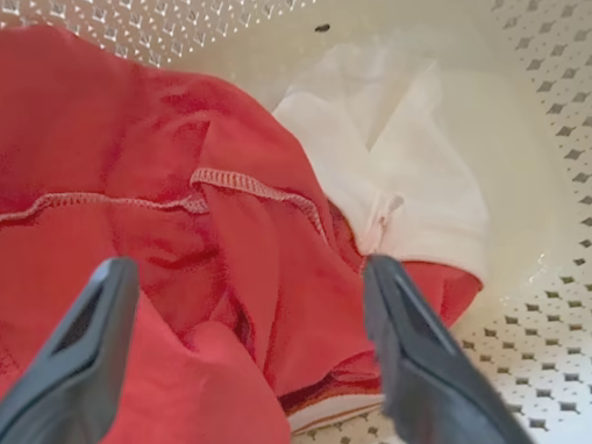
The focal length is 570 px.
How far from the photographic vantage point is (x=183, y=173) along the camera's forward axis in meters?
0.218

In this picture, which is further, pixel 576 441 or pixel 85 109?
pixel 85 109

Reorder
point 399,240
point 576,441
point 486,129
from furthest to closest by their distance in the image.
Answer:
point 486,129
point 399,240
point 576,441

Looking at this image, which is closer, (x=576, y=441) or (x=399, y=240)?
(x=576, y=441)

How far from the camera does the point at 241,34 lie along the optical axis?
0.900 feet

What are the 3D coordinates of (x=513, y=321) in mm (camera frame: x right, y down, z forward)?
(98, 45, 265)

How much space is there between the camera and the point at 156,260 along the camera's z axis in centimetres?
21.2

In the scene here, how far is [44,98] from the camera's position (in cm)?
20.1

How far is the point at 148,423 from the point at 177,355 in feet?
0.075

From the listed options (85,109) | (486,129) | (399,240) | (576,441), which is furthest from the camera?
(486,129)

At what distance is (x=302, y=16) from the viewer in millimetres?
280

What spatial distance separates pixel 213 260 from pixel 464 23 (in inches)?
6.97

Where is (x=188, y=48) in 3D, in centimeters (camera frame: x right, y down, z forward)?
(-5.2, -8.4, 26.9)

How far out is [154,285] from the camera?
0.210m

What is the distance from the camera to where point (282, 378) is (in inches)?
8.73

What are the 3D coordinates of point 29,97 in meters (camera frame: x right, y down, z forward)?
(-0.095, -0.045, 0.197)

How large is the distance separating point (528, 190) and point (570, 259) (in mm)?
43

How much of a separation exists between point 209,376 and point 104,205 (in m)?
0.075

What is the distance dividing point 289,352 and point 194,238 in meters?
0.057

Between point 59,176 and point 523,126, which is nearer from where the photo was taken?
point 59,176

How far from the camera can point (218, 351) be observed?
19.8 centimetres

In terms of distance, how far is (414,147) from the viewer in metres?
0.294

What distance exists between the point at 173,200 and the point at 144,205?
0.011 meters
